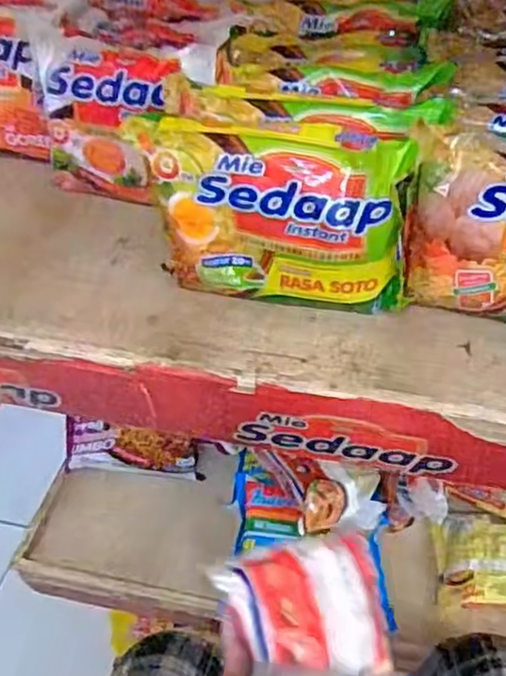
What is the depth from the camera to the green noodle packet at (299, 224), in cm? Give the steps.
Opposite edges: (156, 201), (405, 224)
Actual size parallel to the image plane ~ 13.3 cm
Size in the image = sqrt((405 - 156)**2 + (224 - 201)**2) = 250 px
Focal length ~ 660 px
Distance from the camera = focal length * actual size / size in the image = 660 * 13.3 / 250 = 35.1 cm
